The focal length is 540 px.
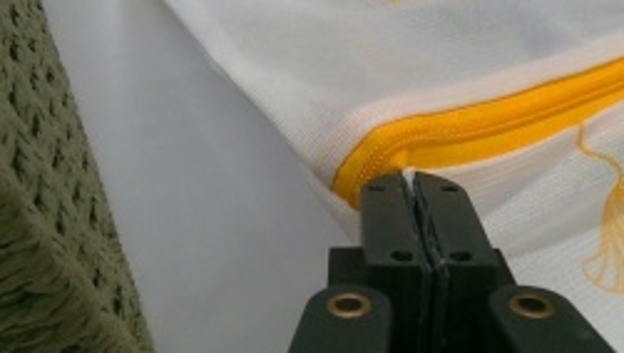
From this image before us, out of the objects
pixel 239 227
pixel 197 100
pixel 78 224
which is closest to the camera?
pixel 78 224

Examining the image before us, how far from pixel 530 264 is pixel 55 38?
22.3 cm

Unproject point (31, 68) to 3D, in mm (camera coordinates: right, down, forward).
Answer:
(-78, -30, 157)

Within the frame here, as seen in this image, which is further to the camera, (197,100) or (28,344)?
(197,100)

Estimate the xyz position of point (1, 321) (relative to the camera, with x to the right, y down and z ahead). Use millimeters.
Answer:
(-48, 23, 87)

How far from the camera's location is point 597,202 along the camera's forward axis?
0.16 meters

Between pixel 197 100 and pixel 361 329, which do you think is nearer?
pixel 361 329

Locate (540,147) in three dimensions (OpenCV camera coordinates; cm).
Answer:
(7.1, -0.9, 16.1)

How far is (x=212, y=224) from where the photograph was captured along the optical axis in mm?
175

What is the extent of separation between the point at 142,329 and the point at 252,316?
0.094 feet

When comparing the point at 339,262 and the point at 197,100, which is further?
the point at 197,100

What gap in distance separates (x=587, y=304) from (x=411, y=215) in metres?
0.08

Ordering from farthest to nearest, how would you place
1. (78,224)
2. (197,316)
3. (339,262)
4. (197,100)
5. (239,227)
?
(197,100), (239,227), (197,316), (78,224), (339,262)

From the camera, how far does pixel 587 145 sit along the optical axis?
0.550ft

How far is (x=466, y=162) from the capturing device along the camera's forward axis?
151 millimetres

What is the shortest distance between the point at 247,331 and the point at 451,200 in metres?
0.08

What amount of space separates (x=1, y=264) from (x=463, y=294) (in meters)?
0.07

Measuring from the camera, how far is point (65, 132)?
0.521 feet

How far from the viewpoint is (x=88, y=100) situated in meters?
0.22

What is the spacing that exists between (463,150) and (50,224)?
0.10 metres

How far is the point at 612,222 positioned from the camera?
16.3cm

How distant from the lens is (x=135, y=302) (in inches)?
5.90

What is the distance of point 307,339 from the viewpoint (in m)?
0.07
